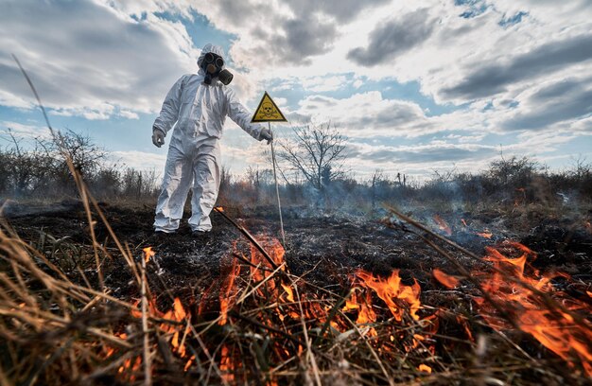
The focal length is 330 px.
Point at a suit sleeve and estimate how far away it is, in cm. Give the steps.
Location: (170, 108)
Endpoints: (162, 130), (183, 76)
Size in the image = sqrt((183 - 162)**2 + (130 - 76)**2) = 58 px
True size ~ 55.0 cm
Depth = focal length * true size / size in the image = 330 * 55.0 / 58 = 312.9 cm
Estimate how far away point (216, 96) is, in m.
3.146
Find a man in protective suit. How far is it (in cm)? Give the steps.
Location: (198, 141)
Endpoints: (173, 232), (217, 46)
Size in the image = sqrt((217 - 173)**2 + (232 - 46)**2) = 191 px
True size ~ 176.3 cm
Depth = focal length * true size / size in the image = 330 * 176.3 / 191 = 304.6 cm
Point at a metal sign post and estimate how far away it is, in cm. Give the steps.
Location: (271, 115)
Endpoints: (266, 91), (285, 246)
Size in the image = sqrt((285 - 266)**2 + (246 - 91)**2) = 156 px
True size ~ 142.7 cm
Depth = focal length * true size / size in the image = 330 * 142.7 / 156 = 301.9 cm
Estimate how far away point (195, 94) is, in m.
3.043
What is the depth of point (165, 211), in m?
2.962
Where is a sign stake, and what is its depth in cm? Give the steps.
Location: (277, 191)
Endpoints: (268, 121), (284, 247)
Size in the image = sqrt((284 - 268)**2 + (247 - 121)**2) = 127 px
True size ~ 115.9 cm
Depth = focal length * true size / size in the image = 330 * 115.9 / 127 = 301.2 cm
